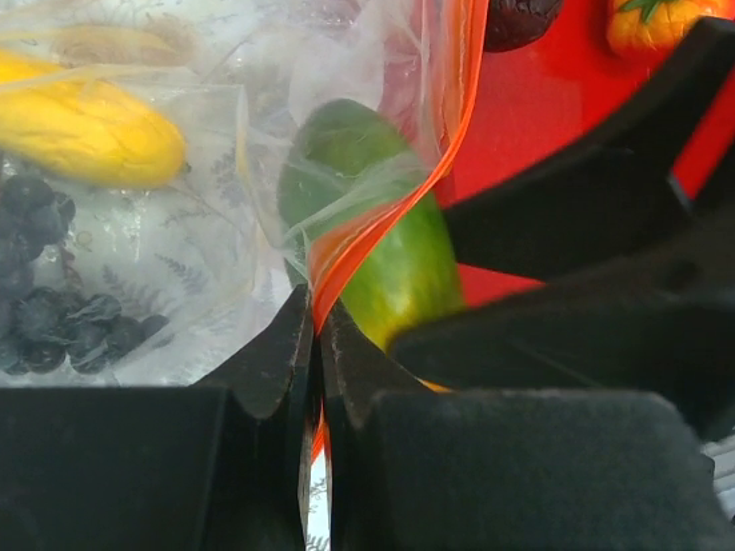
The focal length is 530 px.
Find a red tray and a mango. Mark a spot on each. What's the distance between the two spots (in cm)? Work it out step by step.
Red tray: pixel (547, 91), depth ≈ 39.0 cm
Mango: pixel (82, 127), depth ≈ 24.8 cm
Gap in the image plane ≈ 28.9 cm
Depth gap = 39.0 − 24.8 = 14.2 cm
Total distance = √(gap in the image plane² + depth gap²) = √(28.9² + 14.2²) = 32.2 cm
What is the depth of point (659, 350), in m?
0.129
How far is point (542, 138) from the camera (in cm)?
39.4
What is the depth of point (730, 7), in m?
0.340
